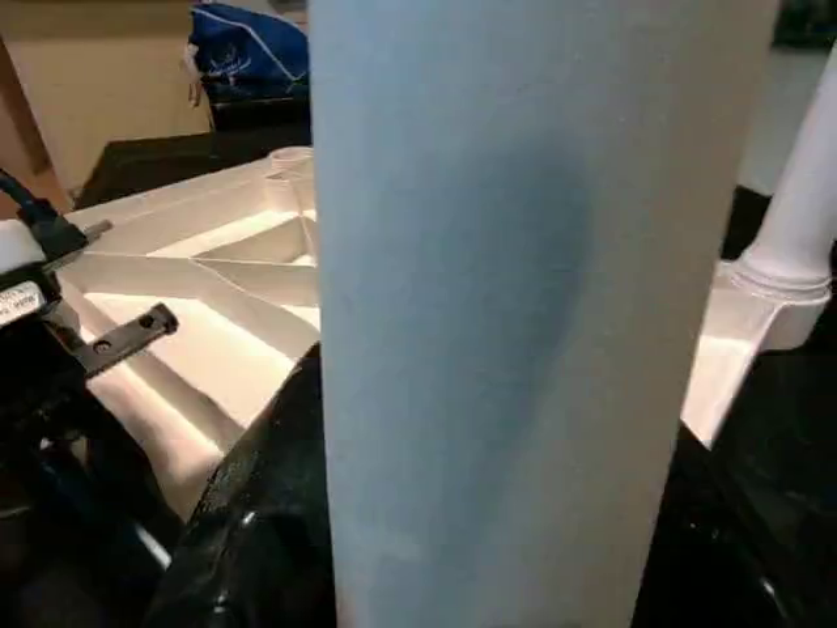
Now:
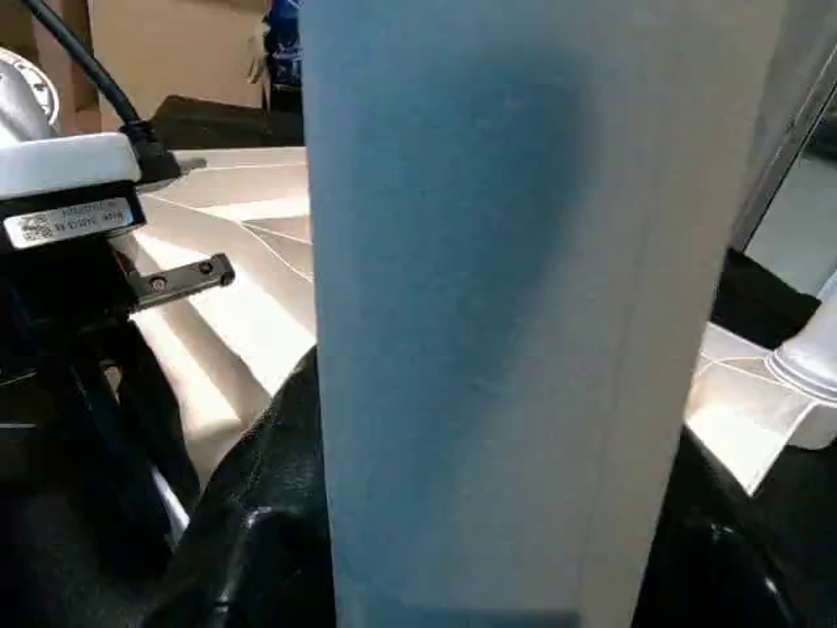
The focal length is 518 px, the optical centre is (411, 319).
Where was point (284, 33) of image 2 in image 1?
[214, 50]
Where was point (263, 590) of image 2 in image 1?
on the gripper
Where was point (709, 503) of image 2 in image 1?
on the gripper
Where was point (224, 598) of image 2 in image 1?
on the gripper
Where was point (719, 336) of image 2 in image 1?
hidden
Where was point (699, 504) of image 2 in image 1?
on the gripper
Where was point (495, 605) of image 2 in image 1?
out of view
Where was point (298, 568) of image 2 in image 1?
on the gripper
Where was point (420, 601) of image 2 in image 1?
out of view
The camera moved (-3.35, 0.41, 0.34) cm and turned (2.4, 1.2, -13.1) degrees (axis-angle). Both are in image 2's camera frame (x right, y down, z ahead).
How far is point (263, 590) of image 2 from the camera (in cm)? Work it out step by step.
Same point in image 1: it moves with the camera, so can't triangulate
Depth by eye ~ 6.0 cm
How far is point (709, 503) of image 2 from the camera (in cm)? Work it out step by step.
Same point in image 1: it moves with the camera, so can't triangulate
Depth by eye ~ 6.6 cm
